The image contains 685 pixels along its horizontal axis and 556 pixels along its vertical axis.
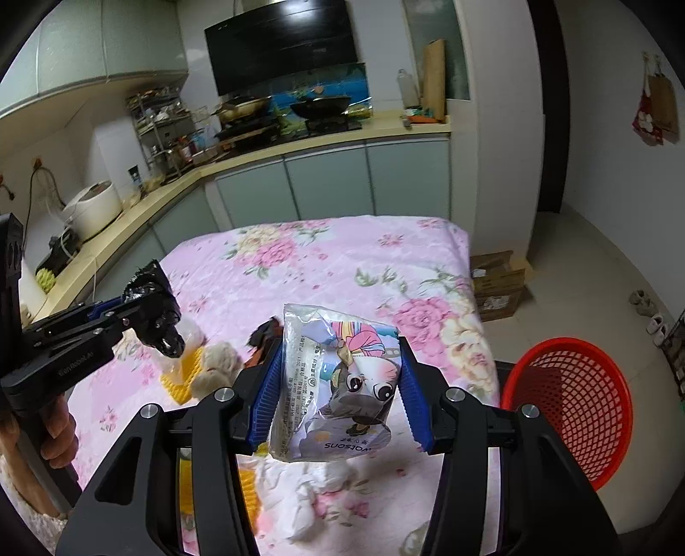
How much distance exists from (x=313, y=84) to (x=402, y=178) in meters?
0.852

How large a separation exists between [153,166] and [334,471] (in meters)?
1.653

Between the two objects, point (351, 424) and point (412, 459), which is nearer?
point (351, 424)

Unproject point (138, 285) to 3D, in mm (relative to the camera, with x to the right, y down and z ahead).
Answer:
(-158, 3, 163)

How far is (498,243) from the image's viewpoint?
0.995 meters

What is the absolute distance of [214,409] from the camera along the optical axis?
6.5 cm

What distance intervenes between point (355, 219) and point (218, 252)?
29.2cm

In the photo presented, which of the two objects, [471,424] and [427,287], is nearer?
[471,424]

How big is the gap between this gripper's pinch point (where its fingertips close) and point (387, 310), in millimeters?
201

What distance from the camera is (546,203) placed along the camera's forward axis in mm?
1671

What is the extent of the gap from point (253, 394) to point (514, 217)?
116.4 centimetres

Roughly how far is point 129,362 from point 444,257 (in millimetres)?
544

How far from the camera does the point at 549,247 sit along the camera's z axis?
1348mm

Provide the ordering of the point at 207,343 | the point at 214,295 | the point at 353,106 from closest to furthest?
the point at 207,343
the point at 214,295
the point at 353,106

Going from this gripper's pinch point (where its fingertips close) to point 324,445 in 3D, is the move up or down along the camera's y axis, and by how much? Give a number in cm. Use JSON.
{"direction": "down", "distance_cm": 3.0}

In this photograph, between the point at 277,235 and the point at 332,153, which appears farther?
the point at 332,153

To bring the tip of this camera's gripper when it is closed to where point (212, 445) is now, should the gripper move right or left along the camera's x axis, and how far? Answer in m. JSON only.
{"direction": "left", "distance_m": 0.033}

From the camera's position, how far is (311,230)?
1.668 ft

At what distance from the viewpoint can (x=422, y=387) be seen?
79 millimetres

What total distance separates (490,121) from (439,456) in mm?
967

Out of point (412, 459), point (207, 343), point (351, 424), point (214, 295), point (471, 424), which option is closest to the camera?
point (471, 424)

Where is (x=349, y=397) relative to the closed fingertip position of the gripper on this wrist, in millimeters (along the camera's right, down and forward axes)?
(2, 6, -40)

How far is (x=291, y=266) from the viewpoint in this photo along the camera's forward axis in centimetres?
43.5

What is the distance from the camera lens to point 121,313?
13.2 centimetres

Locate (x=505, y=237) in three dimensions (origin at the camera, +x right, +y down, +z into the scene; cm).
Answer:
(71.7, -19.0, 96.9)

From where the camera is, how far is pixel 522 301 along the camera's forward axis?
1.089 m

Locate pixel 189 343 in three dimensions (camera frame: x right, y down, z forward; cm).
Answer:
(-19.3, 8.0, 29.1)
